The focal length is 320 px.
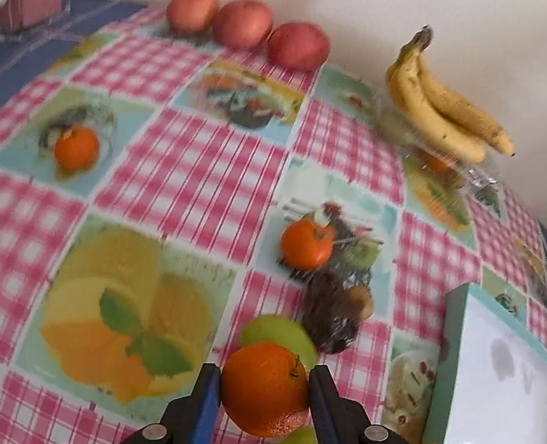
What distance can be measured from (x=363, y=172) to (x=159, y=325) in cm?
23.9

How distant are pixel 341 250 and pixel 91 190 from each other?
202mm

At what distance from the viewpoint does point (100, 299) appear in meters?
0.172

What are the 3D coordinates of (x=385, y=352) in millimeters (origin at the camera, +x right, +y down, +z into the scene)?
(89, 98, 220)

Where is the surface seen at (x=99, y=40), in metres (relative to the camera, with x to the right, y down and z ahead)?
(-0.212, -0.248, 0.316)

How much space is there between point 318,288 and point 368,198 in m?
0.129

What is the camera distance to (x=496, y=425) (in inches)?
8.47

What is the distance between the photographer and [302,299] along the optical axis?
22.0 cm

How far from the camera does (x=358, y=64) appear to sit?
1.464 feet

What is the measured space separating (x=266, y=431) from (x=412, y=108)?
13.49 inches

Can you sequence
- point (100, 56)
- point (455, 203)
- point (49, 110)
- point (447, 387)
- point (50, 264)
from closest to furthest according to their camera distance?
point (50, 264) → point (447, 387) → point (49, 110) → point (100, 56) → point (455, 203)

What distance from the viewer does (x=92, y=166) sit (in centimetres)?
22.1

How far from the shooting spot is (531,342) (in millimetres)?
267

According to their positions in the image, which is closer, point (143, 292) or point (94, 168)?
point (143, 292)

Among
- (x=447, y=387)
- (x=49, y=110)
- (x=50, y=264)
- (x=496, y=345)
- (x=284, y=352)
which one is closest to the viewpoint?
(x=284, y=352)

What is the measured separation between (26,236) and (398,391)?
0.987 ft

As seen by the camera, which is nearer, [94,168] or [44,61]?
[94,168]

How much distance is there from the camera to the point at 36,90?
24.8 cm

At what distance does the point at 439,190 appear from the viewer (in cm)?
36.1

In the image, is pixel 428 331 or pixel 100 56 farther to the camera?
pixel 100 56

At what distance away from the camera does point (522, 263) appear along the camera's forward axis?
0.375 metres

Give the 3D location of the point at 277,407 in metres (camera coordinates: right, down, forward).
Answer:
(0.002, 0.063, 0.096)

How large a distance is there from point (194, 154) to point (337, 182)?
0.427 ft
